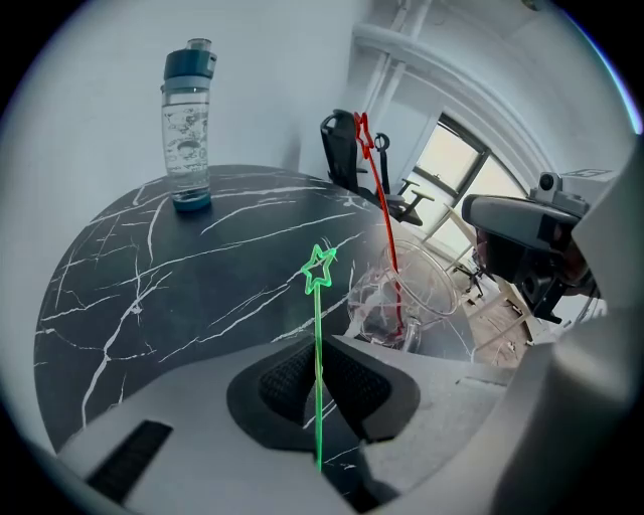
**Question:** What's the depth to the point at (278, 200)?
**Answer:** 0.306 m

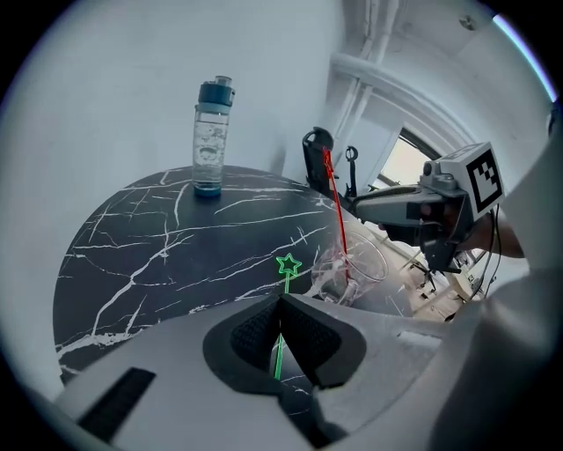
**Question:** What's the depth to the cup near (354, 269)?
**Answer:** 0.141 m

